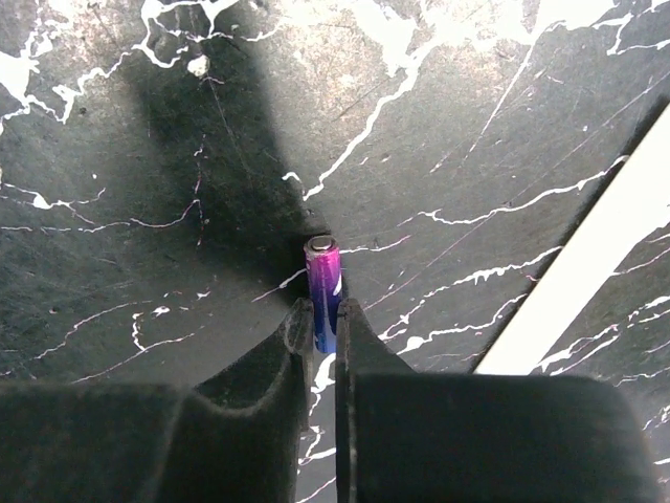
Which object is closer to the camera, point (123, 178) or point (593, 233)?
point (123, 178)

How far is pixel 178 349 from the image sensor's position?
150mm

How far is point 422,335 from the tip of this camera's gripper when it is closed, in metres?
0.047

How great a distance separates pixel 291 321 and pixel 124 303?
54 millimetres

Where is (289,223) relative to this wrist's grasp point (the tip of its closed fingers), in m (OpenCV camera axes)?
(-0.010, -0.027, -0.017)

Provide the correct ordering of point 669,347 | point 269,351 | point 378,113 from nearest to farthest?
point 269,351 → point 378,113 → point 669,347

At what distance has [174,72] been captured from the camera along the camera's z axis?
0.103 meters

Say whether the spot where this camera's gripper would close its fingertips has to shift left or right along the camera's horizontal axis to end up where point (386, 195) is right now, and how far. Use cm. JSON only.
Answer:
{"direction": "right", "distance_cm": 1.8}

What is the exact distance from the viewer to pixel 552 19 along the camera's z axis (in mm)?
116

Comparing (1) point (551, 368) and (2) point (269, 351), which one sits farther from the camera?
(1) point (551, 368)

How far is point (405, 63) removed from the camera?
0.373 feet

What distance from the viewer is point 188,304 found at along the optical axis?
0.141 metres

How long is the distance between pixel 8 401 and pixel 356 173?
105mm

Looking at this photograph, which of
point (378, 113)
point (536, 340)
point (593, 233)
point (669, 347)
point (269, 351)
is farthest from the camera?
point (669, 347)

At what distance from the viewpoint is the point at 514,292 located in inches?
6.82

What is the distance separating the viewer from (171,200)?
0.120 m

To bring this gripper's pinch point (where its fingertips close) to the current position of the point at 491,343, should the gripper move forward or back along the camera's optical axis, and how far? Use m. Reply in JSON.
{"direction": "forward", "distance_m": 0.039}

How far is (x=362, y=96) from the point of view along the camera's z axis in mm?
116

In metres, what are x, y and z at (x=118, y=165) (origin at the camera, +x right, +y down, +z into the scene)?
(-0.053, -0.021, 0.112)

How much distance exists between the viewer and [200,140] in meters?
0.113

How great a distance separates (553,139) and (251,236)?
0.096 metres

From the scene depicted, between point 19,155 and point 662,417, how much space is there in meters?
0.350

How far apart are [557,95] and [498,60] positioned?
24mm

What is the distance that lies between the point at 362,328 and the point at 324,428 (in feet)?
0.331

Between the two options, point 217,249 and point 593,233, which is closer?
point 217,249

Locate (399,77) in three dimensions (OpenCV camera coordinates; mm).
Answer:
(16, -44, 115)

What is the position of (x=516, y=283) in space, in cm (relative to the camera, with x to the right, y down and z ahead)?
(6.9, 1.2, 17.1)
